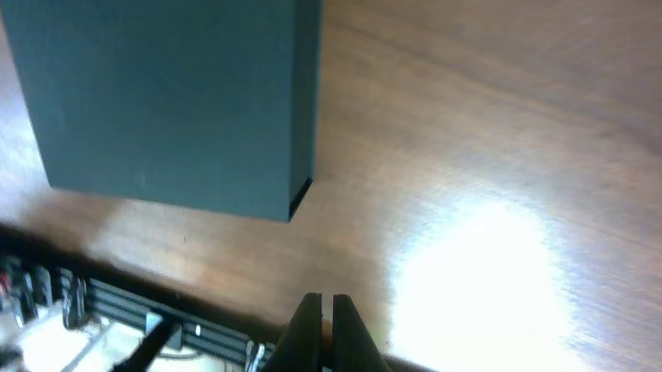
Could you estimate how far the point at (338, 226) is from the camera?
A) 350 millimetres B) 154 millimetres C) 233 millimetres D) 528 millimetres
A) 350 millimetres
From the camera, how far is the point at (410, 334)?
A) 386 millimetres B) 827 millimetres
A) 386 millimetres
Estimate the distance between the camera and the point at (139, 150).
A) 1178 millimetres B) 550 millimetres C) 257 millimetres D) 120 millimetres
C) 257 millimetres
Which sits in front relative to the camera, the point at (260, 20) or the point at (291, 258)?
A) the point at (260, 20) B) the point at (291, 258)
A) the point at (260, 20)
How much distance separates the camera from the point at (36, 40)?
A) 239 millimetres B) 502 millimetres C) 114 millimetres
A) 239 millimetres
